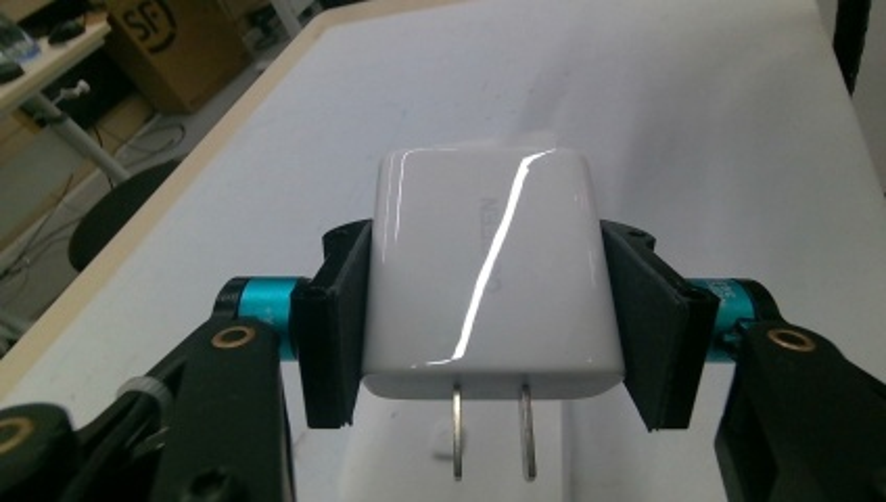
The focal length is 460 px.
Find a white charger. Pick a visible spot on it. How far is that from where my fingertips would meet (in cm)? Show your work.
Where the fingertips would meet: at (481, 281), depth ≈ 11.4 cm
White charger: at (494, 329), depth ≈ 8.8 cm
Forward = object depth - fingertip depth = 8.8 - 11.4 = -2.6 cm
Right of the fingertips ≈ 0.0 cm
Down from the fingertips ≈ 0.8 cm
Distance = sqrt(forward^2 + right^2 + down^2) = sqrt((-2.6)^2 + 0.0^2 + 0.8^2) = 2.7 cm
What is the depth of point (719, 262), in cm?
22.2
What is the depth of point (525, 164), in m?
0.105
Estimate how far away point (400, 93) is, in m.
0.425
